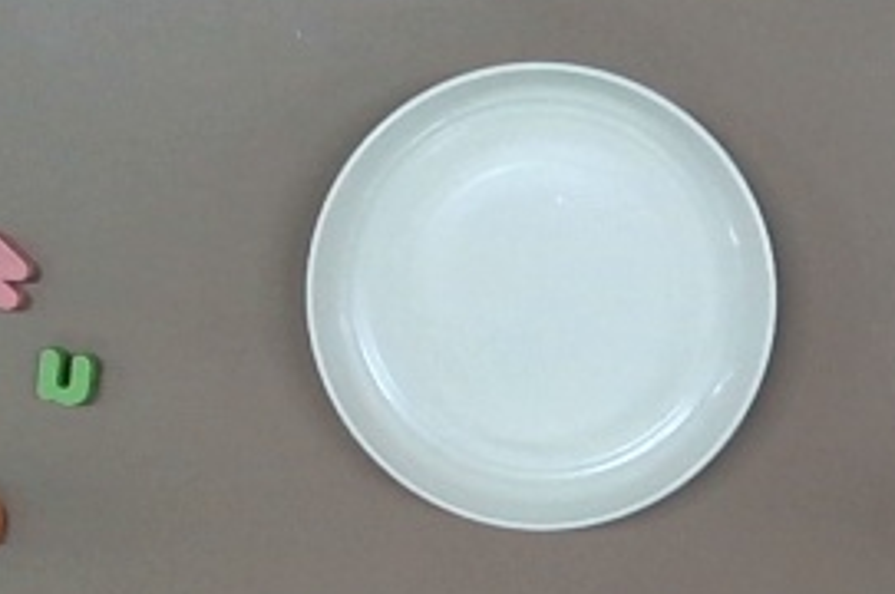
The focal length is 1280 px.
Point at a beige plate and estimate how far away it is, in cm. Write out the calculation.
Location: (539, 295)
Edge pixels: (305, 298), (777, 298)
Apparent size = 777 - 305 = 472 px
Real size: about 20.1 cm
Depth = focal length * real size / apparent size = 1280 * 20.1 / 472 = 54.5 cm
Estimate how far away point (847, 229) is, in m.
0.554
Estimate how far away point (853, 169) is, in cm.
54.8
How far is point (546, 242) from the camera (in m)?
0.553
